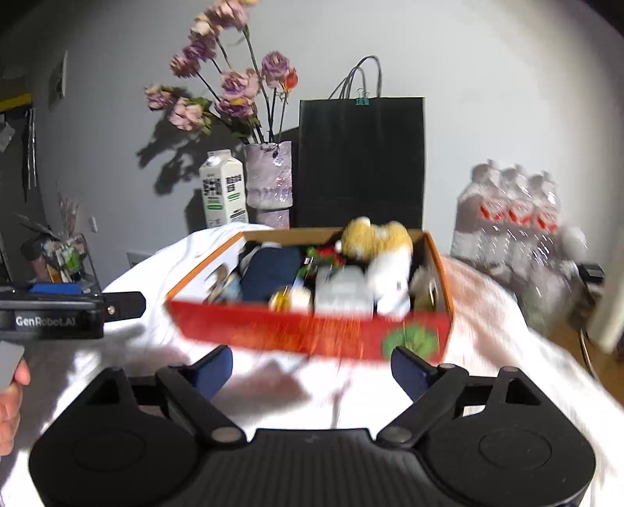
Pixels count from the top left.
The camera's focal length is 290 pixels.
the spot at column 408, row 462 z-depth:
47 millimetres.
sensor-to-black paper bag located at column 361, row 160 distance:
502 millimetres.
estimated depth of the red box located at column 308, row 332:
285 millimetres.
